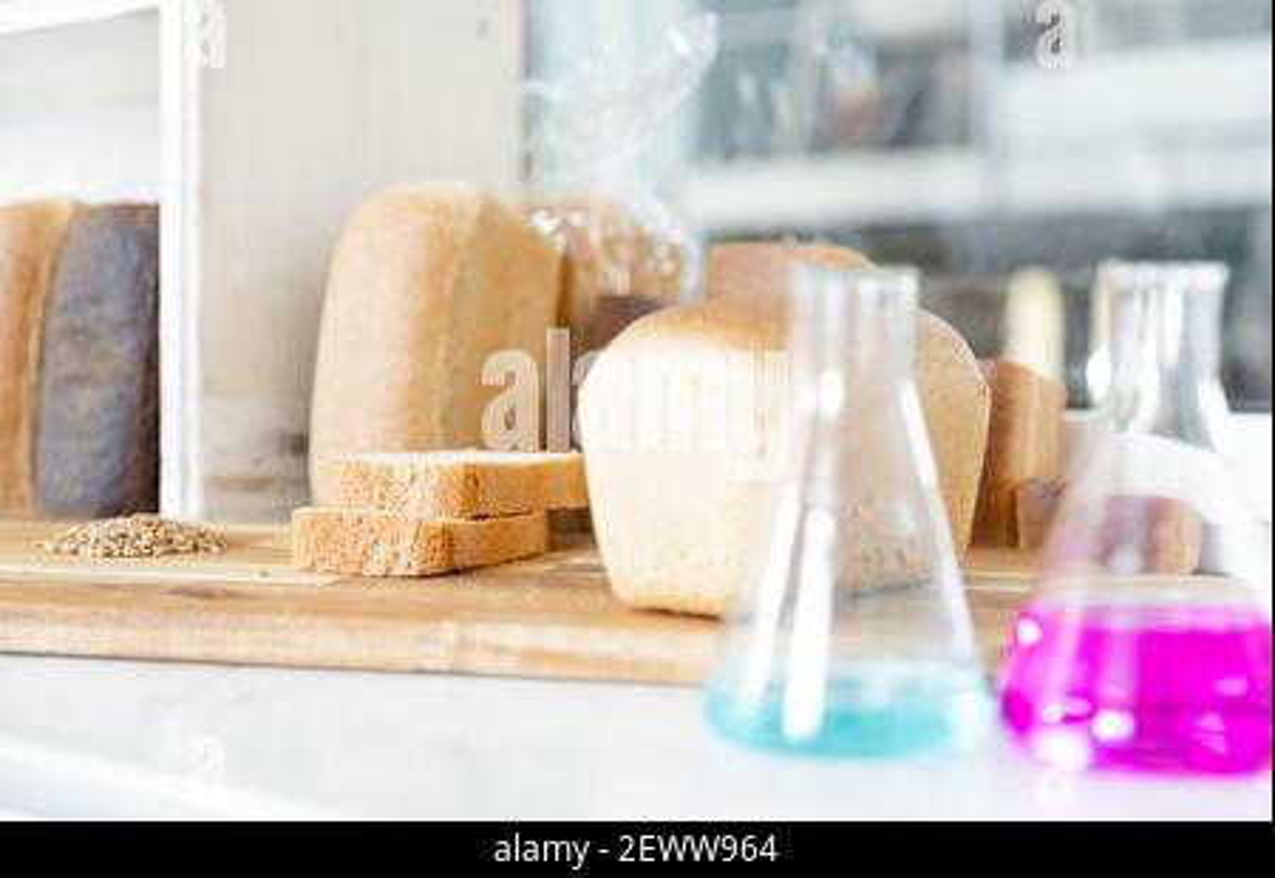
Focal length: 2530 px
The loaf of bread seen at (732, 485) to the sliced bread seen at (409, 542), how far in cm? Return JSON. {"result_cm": 15.2}
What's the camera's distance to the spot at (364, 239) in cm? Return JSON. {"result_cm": 114.2}
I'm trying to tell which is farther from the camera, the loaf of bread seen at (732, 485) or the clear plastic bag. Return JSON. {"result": "clear plastic bag"}
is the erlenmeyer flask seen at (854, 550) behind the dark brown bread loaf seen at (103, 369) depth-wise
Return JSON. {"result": false}
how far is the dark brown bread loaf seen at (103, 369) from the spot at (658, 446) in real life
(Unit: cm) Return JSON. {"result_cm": 41.7}
